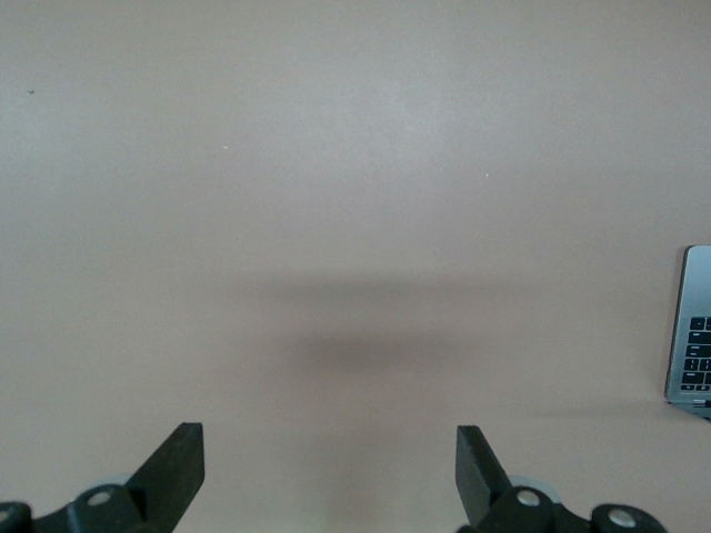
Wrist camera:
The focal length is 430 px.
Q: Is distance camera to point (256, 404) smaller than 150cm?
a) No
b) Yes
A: b
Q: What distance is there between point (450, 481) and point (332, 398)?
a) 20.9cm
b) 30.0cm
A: a
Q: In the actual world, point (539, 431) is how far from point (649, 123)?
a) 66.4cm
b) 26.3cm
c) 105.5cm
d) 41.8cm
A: d
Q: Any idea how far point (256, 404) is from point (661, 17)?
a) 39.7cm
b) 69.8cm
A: b
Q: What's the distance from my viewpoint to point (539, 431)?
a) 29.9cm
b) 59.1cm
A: b
